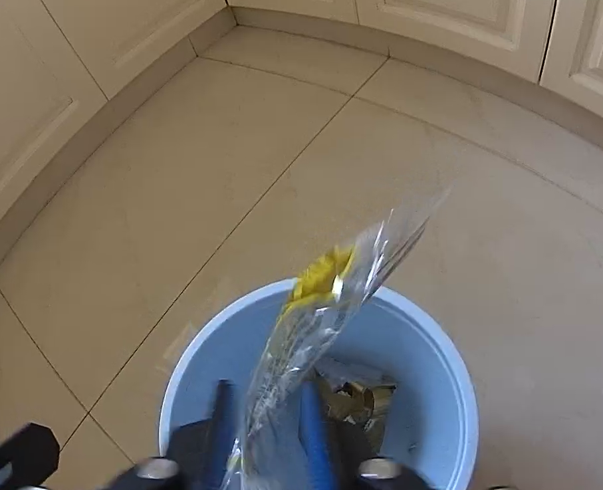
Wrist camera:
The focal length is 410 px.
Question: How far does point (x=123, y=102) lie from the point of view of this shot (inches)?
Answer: About 35.8 inches.

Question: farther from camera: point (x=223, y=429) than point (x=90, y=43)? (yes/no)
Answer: No.

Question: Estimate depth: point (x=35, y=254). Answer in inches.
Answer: About 30.6 inches.

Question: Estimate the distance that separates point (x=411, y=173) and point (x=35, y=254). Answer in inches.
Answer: About 31.4 inches.

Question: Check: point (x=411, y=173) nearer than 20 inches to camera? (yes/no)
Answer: No.

